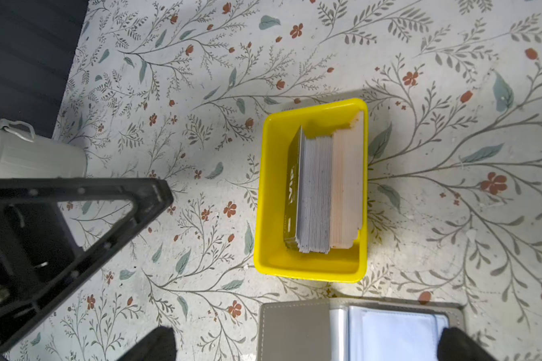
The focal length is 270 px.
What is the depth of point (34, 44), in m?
0.53
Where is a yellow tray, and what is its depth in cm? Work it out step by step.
Position in the image: (277, 261)
Endpoints: (310, 279), (313, 106)
Size in pixels = √((313 - 310)² + (279 - 106)²) = 173 px
True size ≈ 13.2 cm
Depth = focal length × true size / size in pixels = 270 × 13.2 / 173 = 20.6 cm
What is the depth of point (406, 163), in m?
0.23
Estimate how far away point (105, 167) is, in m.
0.42
